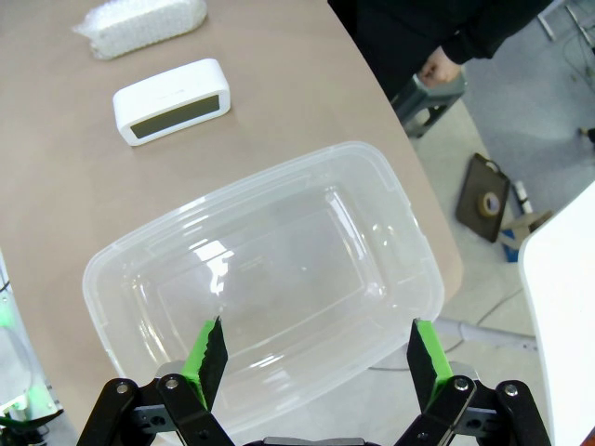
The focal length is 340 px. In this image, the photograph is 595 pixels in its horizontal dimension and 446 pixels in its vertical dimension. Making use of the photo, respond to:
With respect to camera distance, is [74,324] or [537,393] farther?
[537,393]

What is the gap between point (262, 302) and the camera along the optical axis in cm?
39.2

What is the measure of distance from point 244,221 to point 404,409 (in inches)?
54.17

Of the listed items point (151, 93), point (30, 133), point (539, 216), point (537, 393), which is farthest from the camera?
point (537, 393)

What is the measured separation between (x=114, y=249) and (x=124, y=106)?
0.531 feet

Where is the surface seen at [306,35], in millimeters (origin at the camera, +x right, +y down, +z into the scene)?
(12, -291, 449)

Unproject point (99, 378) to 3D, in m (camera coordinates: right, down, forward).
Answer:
(-0.248, 0.186, 0.341)

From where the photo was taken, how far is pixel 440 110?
1.236 metres

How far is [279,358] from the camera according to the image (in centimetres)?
38.7

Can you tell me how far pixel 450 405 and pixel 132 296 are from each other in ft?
1.224

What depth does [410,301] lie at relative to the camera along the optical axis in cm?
37.0

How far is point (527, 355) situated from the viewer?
149.4 cm

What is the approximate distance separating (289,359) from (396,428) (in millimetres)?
1299

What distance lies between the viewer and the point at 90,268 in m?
0.270

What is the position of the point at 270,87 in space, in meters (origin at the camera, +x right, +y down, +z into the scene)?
(-0.038, -0.192, 0.428)

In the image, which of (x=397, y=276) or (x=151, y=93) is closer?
(x=151, y=93)

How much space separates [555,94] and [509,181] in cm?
113.7

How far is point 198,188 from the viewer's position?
39.5cm

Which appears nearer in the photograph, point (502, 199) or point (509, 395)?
point (509, 395)

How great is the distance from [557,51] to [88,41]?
322.9 cm

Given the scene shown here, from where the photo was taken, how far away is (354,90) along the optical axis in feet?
1.478

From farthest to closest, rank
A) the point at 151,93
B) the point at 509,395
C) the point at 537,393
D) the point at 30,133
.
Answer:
the point at 537,393
the point at 30,133
the point at 151,93
the point at 509,395

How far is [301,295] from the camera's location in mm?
402
